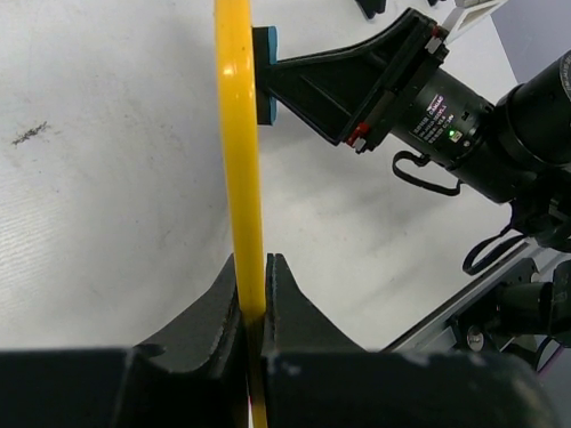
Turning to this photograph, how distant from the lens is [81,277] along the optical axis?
0.317m

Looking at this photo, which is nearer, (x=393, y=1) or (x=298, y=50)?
(x=298, y=50)

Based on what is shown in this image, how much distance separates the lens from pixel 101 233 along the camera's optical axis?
0.331 metres

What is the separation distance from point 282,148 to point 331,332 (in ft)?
1.196

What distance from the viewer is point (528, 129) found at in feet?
0.893

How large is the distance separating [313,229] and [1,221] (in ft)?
0.854

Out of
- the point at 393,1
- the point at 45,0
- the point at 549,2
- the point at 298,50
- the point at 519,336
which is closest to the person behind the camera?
the point at 45,0

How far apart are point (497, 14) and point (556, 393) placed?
1.993 feet

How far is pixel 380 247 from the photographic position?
0.483 m

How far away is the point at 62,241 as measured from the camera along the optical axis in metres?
0.315

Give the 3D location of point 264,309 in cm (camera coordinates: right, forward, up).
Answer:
(-0.5, 9.7, -2.1)

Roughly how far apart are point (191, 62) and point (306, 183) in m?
0.156

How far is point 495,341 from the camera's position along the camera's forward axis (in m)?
0.532

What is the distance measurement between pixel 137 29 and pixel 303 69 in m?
0.165

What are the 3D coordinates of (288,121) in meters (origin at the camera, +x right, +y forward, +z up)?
(0.003, 0.447, 0.092)

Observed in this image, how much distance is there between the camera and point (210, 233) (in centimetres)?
37.9

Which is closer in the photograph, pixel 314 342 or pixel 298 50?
pixel 314 342

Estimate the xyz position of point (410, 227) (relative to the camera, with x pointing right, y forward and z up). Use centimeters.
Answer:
(14.2, 51.4, -1.6)

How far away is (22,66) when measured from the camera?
323 millimetres

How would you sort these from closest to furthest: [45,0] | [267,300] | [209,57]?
[267,300] → [45,0] → [209,57]

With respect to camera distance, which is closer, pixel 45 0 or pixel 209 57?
pixel 45 0

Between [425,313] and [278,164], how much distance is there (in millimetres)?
238

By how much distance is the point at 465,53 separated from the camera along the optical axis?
647 millimetres
